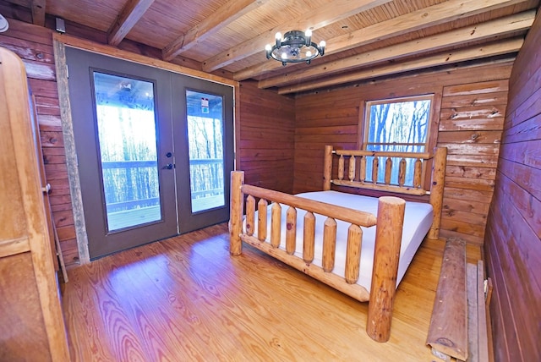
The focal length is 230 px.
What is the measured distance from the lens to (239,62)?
2.82m

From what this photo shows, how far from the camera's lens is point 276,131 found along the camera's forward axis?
3959mm

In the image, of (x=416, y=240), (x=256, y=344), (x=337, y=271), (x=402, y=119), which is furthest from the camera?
(x=402, y=119)

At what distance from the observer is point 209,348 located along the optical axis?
132 cm

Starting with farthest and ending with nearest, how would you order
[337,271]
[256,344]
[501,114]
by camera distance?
[501,114], [337,271], [256,344]

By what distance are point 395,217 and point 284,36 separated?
1.36 meters

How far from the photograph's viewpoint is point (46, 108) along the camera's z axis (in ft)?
6.30

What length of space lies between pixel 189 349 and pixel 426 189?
10.3ft

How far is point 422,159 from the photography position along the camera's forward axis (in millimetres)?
2938

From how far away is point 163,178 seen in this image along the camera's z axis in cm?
266

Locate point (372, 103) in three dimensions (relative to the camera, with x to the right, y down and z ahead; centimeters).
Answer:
(149, -113, 333)

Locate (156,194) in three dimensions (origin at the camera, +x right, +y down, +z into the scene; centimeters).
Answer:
(-132, 15, 265)

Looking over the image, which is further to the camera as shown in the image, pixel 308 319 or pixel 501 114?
pixel 501 114

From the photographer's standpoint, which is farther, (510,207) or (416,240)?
(416,240)

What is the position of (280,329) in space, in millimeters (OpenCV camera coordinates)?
(62, 951, 1460)

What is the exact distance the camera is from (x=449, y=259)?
2250mm

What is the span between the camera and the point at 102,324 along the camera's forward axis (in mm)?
1479

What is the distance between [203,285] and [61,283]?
3.88ft

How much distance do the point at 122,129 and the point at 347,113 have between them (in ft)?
9.89

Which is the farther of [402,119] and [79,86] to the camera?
[402,119]

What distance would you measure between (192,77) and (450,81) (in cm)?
308

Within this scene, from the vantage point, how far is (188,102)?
9.25ft

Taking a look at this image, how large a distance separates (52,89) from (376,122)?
368cm
